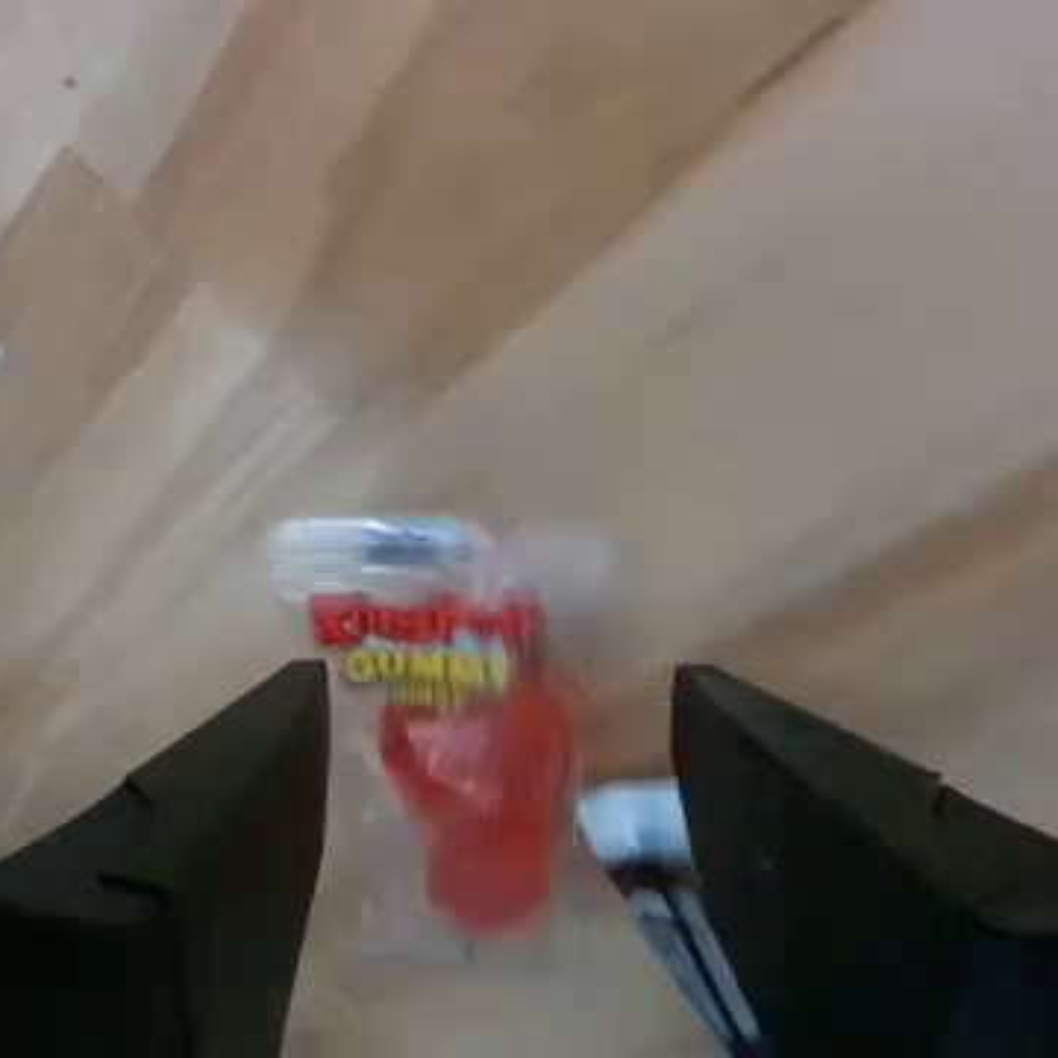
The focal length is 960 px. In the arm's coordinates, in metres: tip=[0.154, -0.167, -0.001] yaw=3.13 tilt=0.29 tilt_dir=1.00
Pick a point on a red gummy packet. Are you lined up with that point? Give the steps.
Red gummy packet: at (454, 747)
Where the gripper would land: (508, 670)
Offset right in the picture ≈ -0.006 m
Offset up in the picture ≈ -0.012 m
Picture right, in the arm's axes = (cos(yaw), sin(yaw)) = (cos(3.13), sin(3.13)) = (-1.000, 0.012)
Picture up, in the arm's axes = (-sin(yaw), cos(yaw)) = (-0.012, -1.000)
Move = offset right × picture right + offset up × picture up = -0.006 × (-1.000, 0.012) + (-0.012) × (-0.012, -1.000) = (0.006, 0.012) m
Target = tip + move = (0.154, -0.167) + (0.006, 0.012) = (0.160, -0.155) m
Length of the move = √(0.006² + 0.012²) = 0.013 m
Lined up (within 0.02 m)? 0.013 < 0.02, so yes
